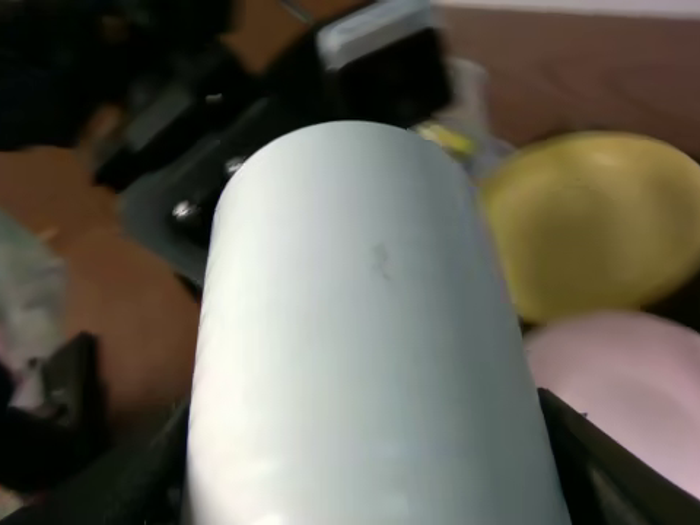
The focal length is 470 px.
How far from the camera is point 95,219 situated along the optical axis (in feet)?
3.077

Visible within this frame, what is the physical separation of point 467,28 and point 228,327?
0.756m

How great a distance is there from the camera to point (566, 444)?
82 millimetres

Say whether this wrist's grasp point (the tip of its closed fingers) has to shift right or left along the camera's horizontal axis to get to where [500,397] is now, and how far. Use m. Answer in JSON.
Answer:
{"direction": "right", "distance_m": 0.024}

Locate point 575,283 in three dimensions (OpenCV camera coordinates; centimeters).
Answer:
(16.2, 1.5, 33.8)

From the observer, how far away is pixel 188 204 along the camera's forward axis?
148 millimetres

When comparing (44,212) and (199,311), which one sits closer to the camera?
(199,311)

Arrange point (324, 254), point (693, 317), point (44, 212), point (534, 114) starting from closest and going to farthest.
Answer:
point (324, 254) < point (693, 317) < point (534, 114) < point (44, 212)

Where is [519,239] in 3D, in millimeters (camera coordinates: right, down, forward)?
(140, -19, 388)

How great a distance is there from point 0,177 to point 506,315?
100.7 centimetres

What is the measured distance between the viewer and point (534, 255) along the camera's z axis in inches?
14.60

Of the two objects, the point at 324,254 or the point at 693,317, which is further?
the point at 693,317

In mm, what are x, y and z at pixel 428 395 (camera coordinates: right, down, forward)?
(12, 20, 72)

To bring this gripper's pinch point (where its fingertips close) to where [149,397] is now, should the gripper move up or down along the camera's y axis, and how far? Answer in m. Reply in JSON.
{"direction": "down", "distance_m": 0.106}

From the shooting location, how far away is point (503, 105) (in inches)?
20.99

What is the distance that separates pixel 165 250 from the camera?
0.146 meters

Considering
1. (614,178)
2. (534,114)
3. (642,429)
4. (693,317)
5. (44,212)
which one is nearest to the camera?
(642,429)

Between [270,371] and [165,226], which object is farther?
[165,226]

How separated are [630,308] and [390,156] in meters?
0.262

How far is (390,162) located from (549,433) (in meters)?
0.061

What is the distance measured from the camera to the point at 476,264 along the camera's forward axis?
9.4 cm

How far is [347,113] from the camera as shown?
0.165 metres

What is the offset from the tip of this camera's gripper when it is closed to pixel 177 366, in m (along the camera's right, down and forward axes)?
(-0.185, 0.077, 0.410)

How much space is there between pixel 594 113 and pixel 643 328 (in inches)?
11.28

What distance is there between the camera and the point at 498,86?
0.565m

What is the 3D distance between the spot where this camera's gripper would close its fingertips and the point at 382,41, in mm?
119

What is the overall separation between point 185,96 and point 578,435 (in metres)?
0.141
